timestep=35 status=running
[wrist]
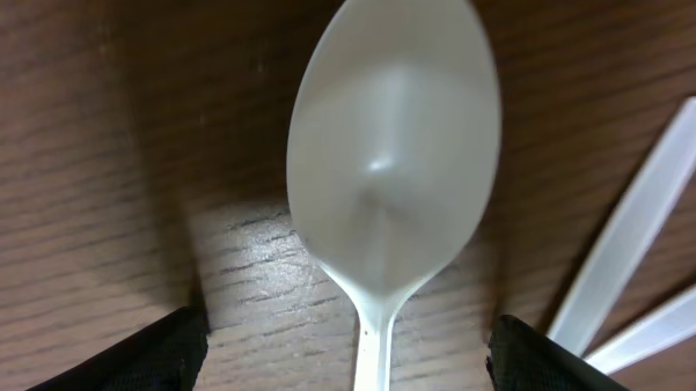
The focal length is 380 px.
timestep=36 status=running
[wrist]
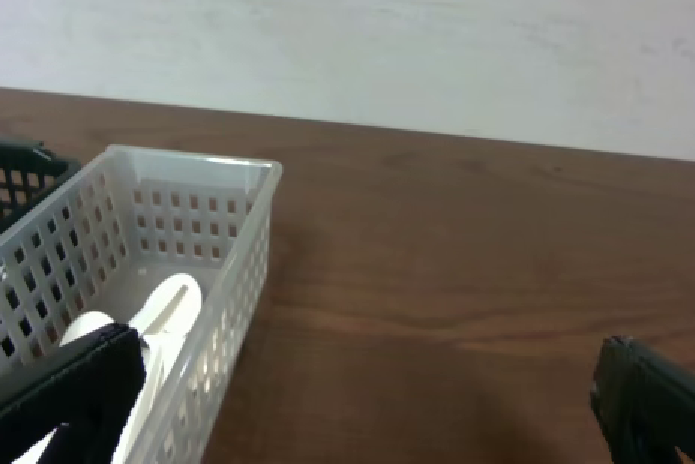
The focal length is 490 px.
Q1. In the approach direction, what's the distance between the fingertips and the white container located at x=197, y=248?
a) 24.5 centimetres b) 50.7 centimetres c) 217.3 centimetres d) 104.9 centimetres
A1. a

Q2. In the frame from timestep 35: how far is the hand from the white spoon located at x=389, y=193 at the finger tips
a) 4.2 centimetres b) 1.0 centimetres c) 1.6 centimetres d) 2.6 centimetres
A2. a

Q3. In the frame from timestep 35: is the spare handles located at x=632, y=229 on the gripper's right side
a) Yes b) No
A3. a

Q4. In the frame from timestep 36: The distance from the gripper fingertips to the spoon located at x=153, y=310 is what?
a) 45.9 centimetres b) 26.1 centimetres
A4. b

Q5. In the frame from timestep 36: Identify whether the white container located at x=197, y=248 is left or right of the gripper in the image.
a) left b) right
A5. a

